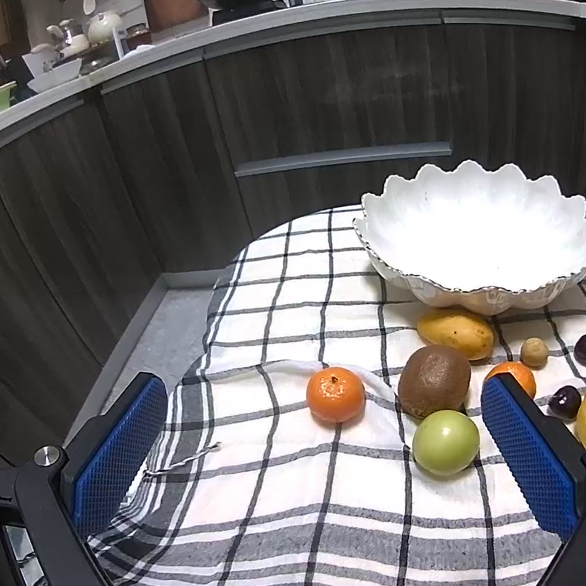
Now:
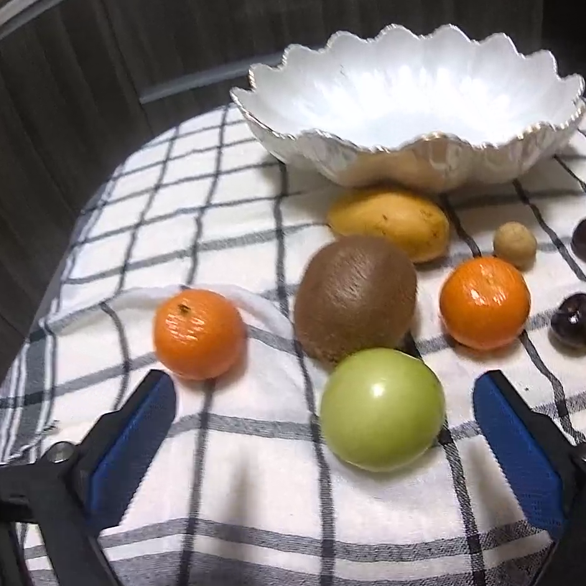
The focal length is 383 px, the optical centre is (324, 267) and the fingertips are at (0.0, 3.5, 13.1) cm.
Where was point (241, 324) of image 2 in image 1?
[363, 390]
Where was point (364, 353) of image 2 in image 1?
[440, 412]
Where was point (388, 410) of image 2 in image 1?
[451, 442]
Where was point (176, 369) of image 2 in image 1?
[322, 415]
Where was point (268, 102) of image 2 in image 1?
[375, 227]
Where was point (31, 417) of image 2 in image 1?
[191, 438]
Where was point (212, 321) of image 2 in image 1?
[350, 388]
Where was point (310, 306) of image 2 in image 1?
[411, 385]
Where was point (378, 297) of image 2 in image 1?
[449, 382]
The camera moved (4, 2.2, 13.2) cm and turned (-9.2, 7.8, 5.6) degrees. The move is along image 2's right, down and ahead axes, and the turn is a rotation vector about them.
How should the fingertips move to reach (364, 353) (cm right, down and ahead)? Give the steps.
Match in image 1: (440, 412)
Lens distortion: too large to triangulate
Depth ≈ 14.2 cm
Right of the camera = (x − centre x) × depth ÷ focal length = (364 − 324) × 14.2 ÷ 383 = 1.5 cm
Down from the camera = (y − centre y) × depth ÷ focal length = (353 − 267) × 14.2 ÷ 383 = 3.2 cm
Offset = (right, down, depth) − fingertips = (1.5, 3.2, 14.2) − (0.0, 3.5, 13.1) = (1.5, -0.3, 1.1) cm
If I closed now, would that point be between the fingertips? maybe
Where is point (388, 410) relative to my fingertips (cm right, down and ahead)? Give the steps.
Match in image 1: (451, 442)
Lens distortion: too large to triangulate
Depth ≈ 12.2 cm
Right of the camera ≈ 2.2 cm
Down from the camera ≈ 4.8 cm
Offset = (right, down, depth) − fingertips = (2.2, 4.8, 12.2) − (0.0, 3.5, 13.1) = (2.2, 1.3, -0.9) cm
If I closed now, would that point be between the fingertips? maybe
